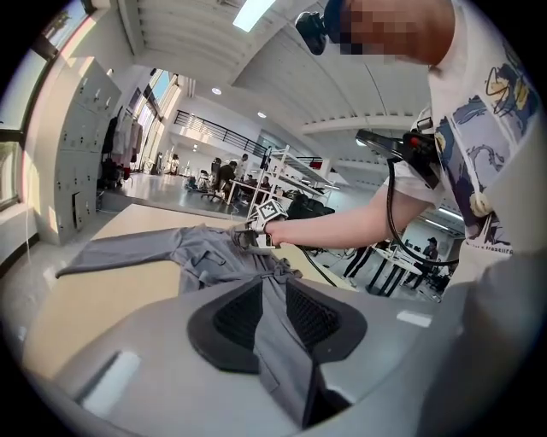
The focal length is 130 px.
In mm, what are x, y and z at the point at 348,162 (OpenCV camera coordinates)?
(2436, -1719, 3600)

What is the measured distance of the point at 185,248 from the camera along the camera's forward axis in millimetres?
389

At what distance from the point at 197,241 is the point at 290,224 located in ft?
1.200

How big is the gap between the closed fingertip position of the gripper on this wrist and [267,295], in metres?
0.292

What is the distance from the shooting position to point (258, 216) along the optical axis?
1.406ft

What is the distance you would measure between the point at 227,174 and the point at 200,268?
3.444 metres

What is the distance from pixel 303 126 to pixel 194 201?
3.275 meters

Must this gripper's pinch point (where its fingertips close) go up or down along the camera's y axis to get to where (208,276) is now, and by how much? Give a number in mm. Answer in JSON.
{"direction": "down", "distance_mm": 109}

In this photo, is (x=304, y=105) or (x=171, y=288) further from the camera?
(x=304, y=105)

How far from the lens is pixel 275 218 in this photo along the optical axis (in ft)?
1.355

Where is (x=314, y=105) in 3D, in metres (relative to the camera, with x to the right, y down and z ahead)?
(0.797, -2.107, 1.932)

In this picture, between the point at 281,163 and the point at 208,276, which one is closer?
the point at 208,276

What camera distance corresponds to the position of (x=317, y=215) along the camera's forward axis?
1858mm

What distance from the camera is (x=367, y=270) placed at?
2.853 m

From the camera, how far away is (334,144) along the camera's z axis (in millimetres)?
3059

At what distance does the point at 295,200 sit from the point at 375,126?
6.100 ft

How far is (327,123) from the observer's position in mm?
2208

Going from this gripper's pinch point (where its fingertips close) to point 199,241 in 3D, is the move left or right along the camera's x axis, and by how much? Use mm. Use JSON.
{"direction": "left", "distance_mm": 299}

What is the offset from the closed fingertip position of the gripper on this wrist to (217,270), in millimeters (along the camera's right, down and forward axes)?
(-179, 117, 261)

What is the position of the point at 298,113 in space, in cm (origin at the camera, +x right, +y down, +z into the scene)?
(59.2, -227.4, 238.7)

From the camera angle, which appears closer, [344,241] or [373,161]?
[344,241]

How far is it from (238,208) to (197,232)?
10.687 feet

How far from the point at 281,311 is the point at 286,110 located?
3364 mm

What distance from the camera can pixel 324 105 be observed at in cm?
182.6

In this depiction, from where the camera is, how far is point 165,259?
1.045 ft

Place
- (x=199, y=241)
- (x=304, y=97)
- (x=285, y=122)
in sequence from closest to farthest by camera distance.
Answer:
1. (x=199, y=241)
2. (x=304, y=97)
3. (x=285, y=122)

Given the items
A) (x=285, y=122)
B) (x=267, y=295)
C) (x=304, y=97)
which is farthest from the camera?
(x=285, y=122)
